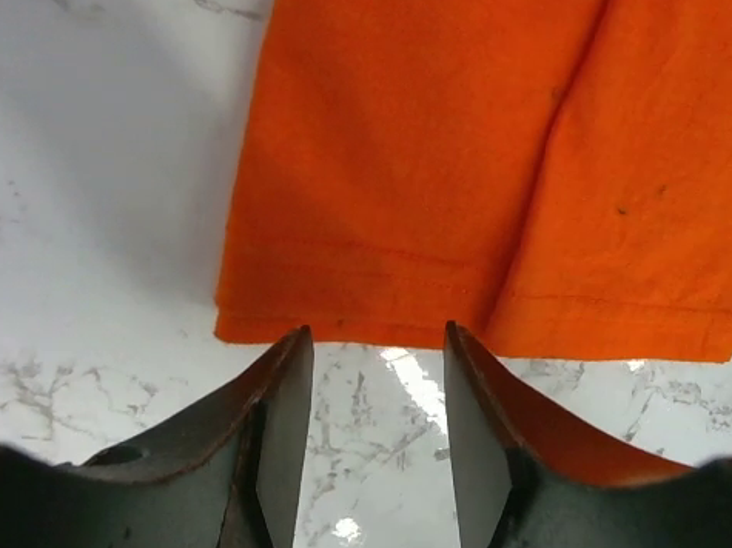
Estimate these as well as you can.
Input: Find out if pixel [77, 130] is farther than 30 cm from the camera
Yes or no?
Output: no
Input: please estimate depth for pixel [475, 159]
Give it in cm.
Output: 15.8
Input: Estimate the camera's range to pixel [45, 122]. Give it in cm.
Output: 13.3
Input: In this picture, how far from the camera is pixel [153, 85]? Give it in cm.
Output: 13.4
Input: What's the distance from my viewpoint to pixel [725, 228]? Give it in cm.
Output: 19.4
